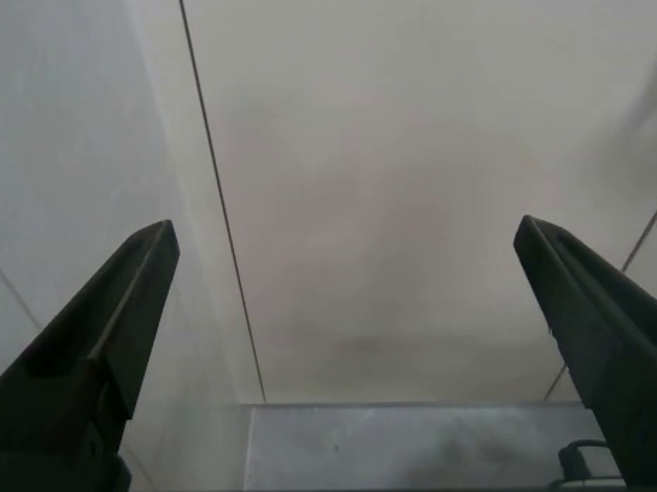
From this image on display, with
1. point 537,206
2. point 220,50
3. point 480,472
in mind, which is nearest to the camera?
point 220,50

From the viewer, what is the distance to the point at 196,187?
37.2 centimetres

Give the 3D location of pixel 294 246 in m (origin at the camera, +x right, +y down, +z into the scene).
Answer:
(-0.032, 0.000, 0.428)

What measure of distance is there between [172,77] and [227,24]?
5.3cm

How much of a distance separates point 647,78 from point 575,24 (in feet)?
0.255

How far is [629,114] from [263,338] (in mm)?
410

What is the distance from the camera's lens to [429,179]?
1.257 ft

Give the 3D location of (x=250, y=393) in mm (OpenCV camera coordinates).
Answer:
(-109, 205, 633)

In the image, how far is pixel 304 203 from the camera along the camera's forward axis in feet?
1.290

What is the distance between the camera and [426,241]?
1.424 feet

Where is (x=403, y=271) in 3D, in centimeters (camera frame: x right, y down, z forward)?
(7.4, 2.5, 46.2)

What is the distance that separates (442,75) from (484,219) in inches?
5.81

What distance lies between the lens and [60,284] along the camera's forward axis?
0.227 m

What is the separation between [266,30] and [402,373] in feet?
1.515

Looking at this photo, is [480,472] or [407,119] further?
[480,472]

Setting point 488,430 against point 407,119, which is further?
point 488,430

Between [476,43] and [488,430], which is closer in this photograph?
[476,43]

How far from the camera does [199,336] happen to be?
0.449 metres

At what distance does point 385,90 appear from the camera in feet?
1.068

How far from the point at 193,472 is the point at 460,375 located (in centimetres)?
36.0

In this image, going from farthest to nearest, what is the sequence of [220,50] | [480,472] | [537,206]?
1. [480,472]
2. [537,206]
3. [220,50]

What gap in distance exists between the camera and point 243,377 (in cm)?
59.9

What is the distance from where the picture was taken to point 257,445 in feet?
2.316
